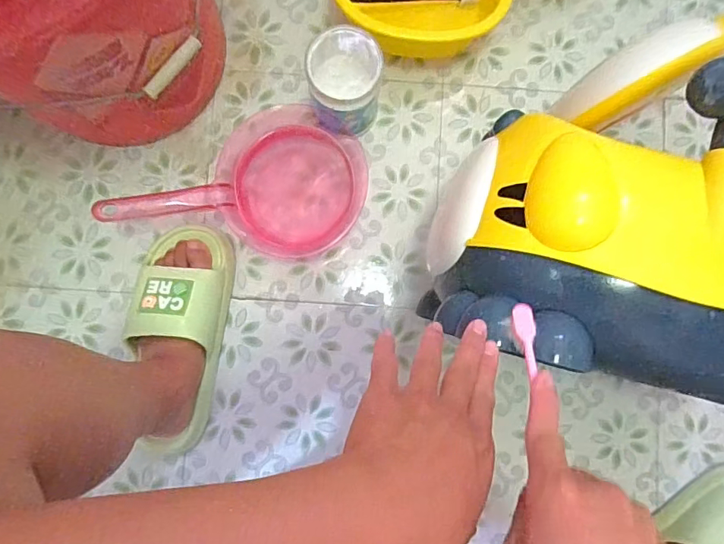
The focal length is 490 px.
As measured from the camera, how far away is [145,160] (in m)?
0.62

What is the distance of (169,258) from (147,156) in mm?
142

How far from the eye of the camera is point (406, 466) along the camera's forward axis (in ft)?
0.70

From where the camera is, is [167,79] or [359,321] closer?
[167,79]

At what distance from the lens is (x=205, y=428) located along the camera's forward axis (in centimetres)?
60.4

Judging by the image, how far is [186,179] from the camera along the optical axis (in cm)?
63.0

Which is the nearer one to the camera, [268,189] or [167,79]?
[167,79]

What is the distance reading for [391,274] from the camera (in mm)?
629

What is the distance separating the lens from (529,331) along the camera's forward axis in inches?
12.60

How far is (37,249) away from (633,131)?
0.80m

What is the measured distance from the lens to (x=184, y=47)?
19.55 inches

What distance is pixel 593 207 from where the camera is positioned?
0.34m

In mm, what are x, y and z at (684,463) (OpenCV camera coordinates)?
(416, 246, 630)

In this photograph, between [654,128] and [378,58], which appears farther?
[654,128]

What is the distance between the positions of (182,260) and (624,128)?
1.989 feet

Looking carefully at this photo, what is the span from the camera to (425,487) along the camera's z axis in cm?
20.7

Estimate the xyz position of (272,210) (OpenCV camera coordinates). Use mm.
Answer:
(-112, -77, 610)

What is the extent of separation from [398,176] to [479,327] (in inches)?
13.63

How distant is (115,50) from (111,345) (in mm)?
354

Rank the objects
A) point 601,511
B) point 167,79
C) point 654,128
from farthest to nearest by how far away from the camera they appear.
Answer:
point 654,128, point 167,79, point 601,511

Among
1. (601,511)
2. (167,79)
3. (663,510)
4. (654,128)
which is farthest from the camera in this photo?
(654,128)

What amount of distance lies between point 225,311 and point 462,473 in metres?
0.44

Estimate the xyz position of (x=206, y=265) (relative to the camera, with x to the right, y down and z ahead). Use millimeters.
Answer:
(-188, -8, 588)
